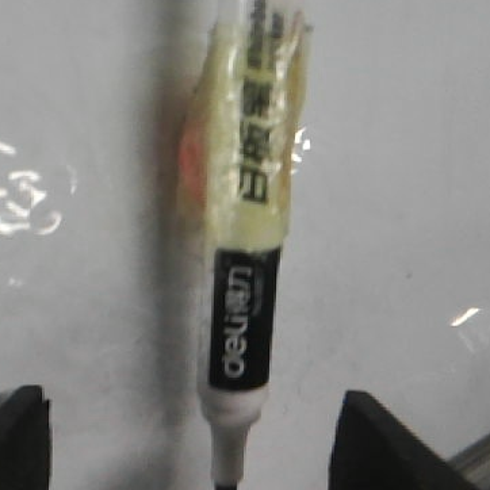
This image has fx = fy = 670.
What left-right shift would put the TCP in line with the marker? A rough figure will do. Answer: The arm's lateral step to align the jaws with the marker is 8 millimetres right.
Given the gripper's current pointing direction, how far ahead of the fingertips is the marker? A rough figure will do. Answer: Measured along the approach axis, the fingertips are short of the marker by 16 millimetres.
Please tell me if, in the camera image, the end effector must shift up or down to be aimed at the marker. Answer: The gripper, to aim squarely at the marker, must move in the image up.
